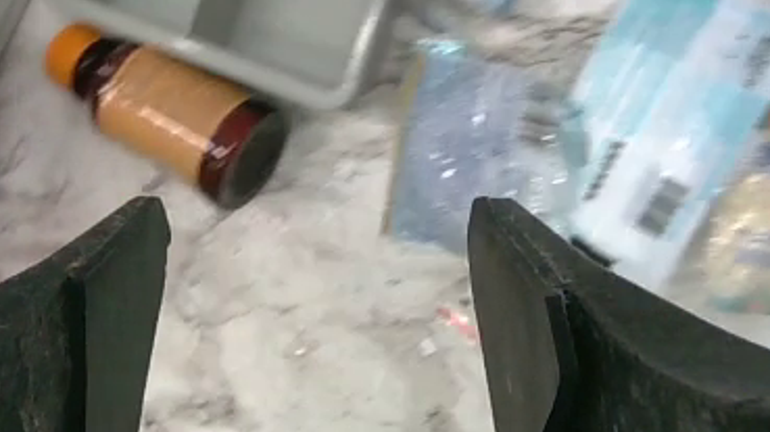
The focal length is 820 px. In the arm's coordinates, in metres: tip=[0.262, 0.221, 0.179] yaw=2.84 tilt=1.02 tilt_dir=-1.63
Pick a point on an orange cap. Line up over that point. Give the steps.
Orange cap: at (69, 44)
Spot straight below the gripper: (492, 200)
Gap right in the image ≈ -0.160 m
Gap up in the image ≈ 0.062 m
Image right, in the arm's axes = (cos(yaw), sin(yaw)) = (cos(2.84), sin(2.84)) = (-0.955, 0.297)
Image up, in the arm's axes = (-sin(yaw), cos(yaw)) = (-0.297, -0.955)
Move = gap right · image right + gap up · image up = -0.160 · (-0.955, 0.297) + 0.062 · (-0.297, -0.955) = (0.134, -0.107) m
New position = tip + move = (0.262, 0.221) + (0.134, -0.107) = (0.396, 0.114) m
Distance to move = √(0.134² + (-0.107)²) = 0.171 m
Lined up before the move (within 0.02 m)? 0.171 ≥ 0.02, so no
